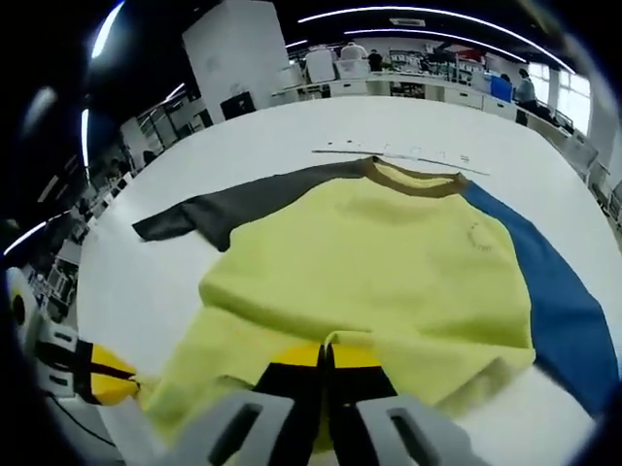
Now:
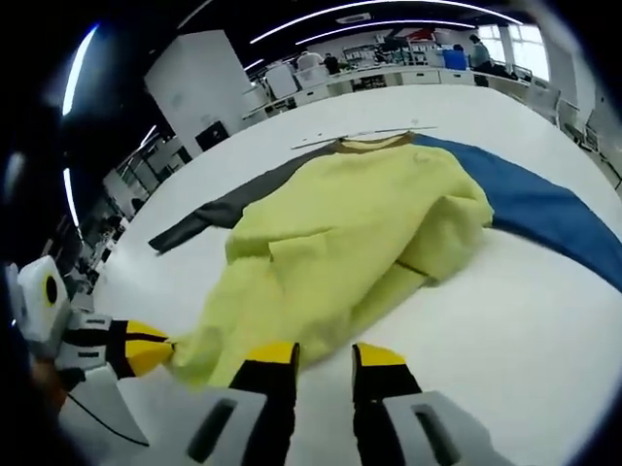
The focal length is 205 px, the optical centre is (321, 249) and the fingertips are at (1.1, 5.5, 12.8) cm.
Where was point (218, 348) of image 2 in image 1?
[182, 408]
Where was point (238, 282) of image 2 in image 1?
[212, 338]
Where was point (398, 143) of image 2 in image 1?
[445, 189]
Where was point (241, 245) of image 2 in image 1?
[218, 295]
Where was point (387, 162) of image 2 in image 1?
[428, 219]
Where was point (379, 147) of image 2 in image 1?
[420, 186]
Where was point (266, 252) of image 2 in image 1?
[248, 314]
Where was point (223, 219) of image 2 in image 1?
[208, 228]
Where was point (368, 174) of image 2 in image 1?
[401, 229]
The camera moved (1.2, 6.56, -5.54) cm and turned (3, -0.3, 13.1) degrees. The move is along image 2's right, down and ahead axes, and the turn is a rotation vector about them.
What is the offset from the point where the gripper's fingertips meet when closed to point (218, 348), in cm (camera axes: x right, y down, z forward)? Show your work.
Same point in image 1: (182, 408)
Lens distortion: too large to triangulate
Depth by eye ≈ 14.6 cm
Right of the camera ≈ -8.9 cm
Down from the camera ≈ 8.5 cm
Offset = (right, down, depth) − fingertips = (-8.9, 8.5, 14.6) − (1.1, 5.5, 12.8) = (-10.0, 3.0, 1.8) cm
Is that point where the fingertips would close? no
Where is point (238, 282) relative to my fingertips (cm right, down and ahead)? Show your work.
Same point in image 1: (212, 338)
Lens distortion: too large to triangulate
Depth by eye ≈ 19.3 cm
Right of the camera ≈ -8.3 cm
Down from the camera ≈ 3.3 cm
Offset = (right, down, depth) − fingertips = (-8.3, 3.3, 19.3) − (1.1, 5.5, 12.8) = (-9.4, -2.2, 6.5) cm
Is that point where the fingertips would close? no
